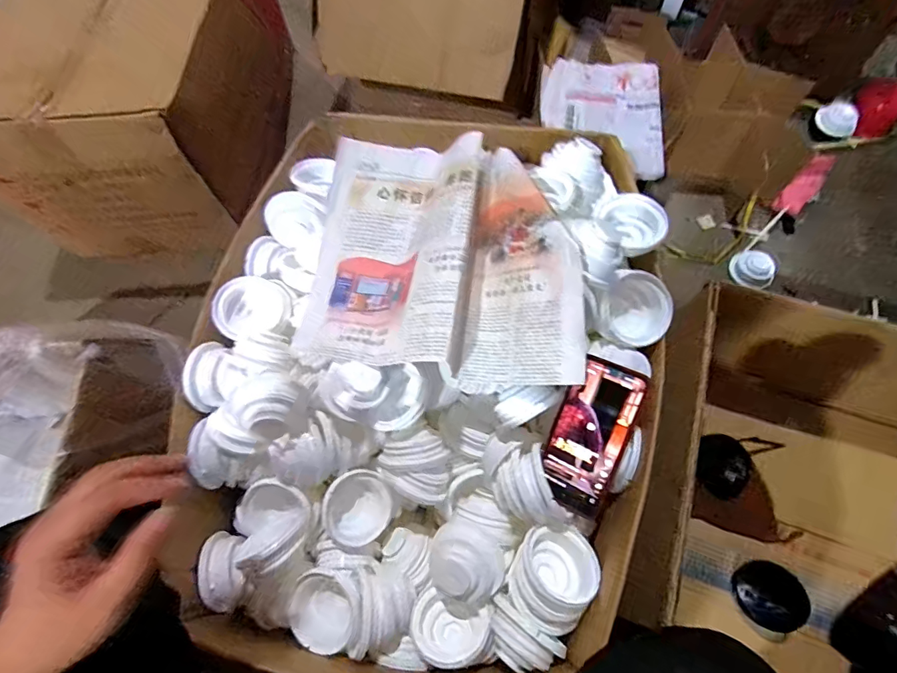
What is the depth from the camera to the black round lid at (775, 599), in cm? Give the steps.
Edge pixels: (739, 566), (801, 628)
Physical size parallel to the image plane: about 12.9 cm
Size in pixels = sqrt((801 - 739)^2 + (628 - 566)^2) = 88 px
Focal length: about 460 px
Distance = focal length * physical size / size in pixels = 460 * 12.9 / 88 = 67.4 cm
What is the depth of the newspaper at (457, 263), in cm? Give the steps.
Edge pixels: (292, 342), (587, 342)
Physical size parallel to the image plane: about 33.1 cm
Size in pixels = 587 - 292 = 295 px
Distance = focal length * physical size / size in pixels = 460 * 33.1 / 295 = 51.6 cm
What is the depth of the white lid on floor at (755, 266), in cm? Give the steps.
Edge pixels: (727, 269), (778, 269)
Physical size parallel to the image plane: about 10.1 cm
Size in pixels = 778 - 727 = 51 px
Distance = focal length * physical size / size in pixels = 460 * 10.1 / 51 = 91.1 cm
